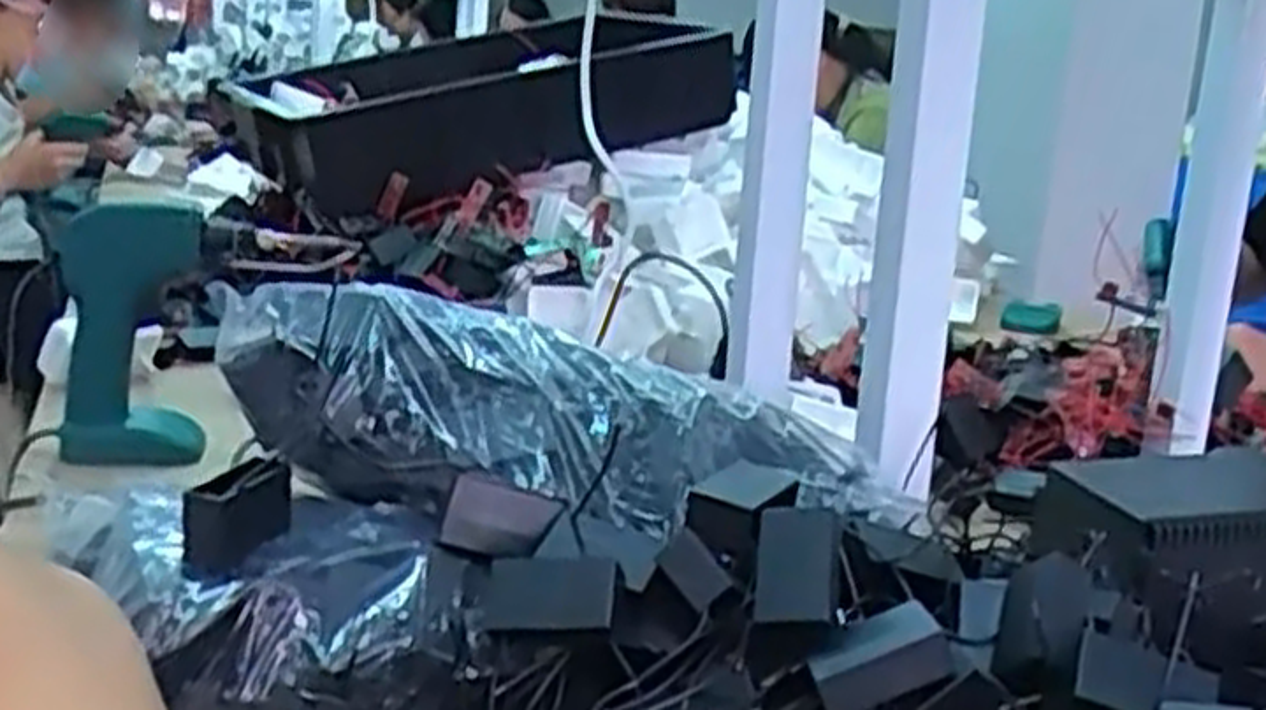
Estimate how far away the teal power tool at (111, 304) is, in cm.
91.0
